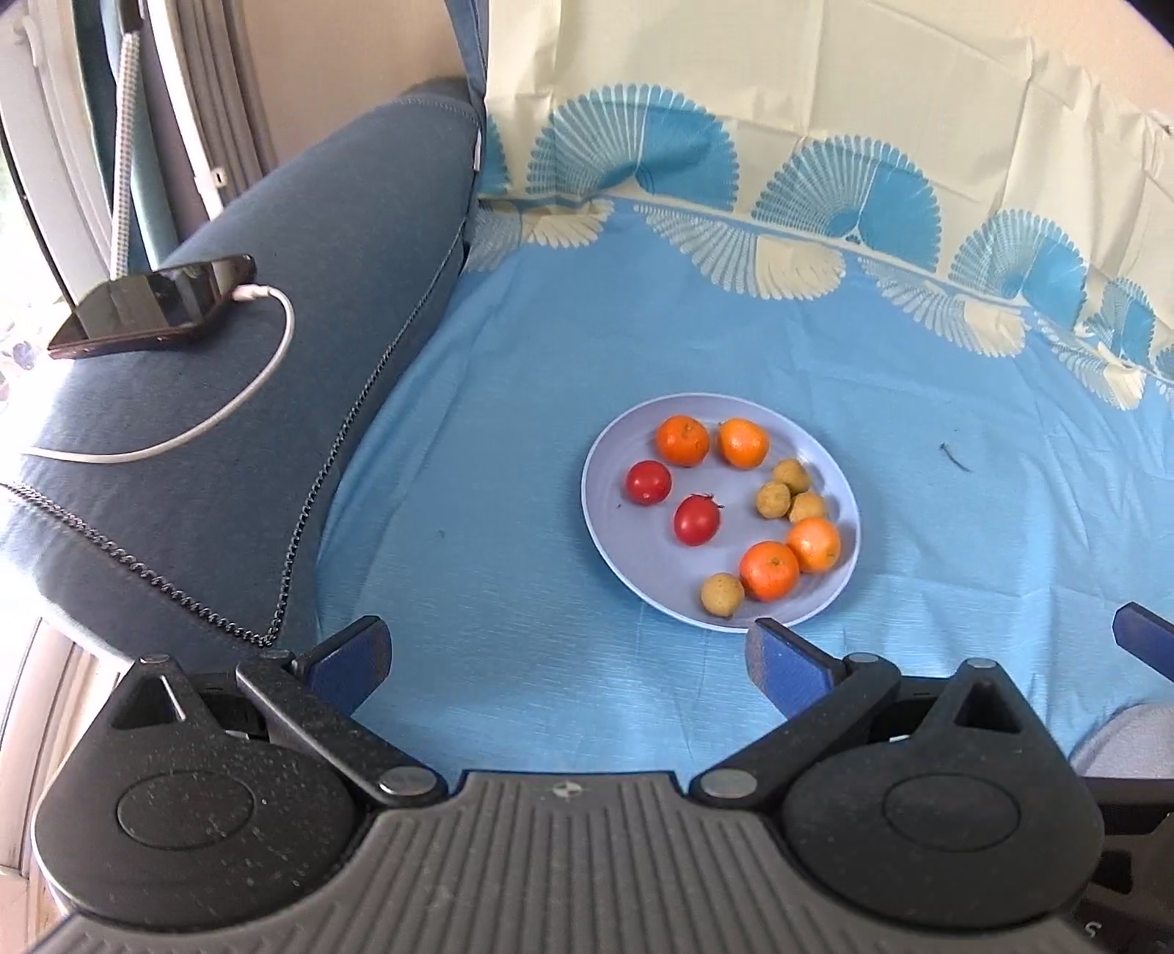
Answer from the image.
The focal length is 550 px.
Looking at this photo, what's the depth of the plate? 33.5 cm
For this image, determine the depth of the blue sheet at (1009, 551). 34.4 cm
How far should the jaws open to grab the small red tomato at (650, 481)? 3.1 cm
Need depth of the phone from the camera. 23.7 cm
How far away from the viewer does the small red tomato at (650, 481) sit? 35.3 cm
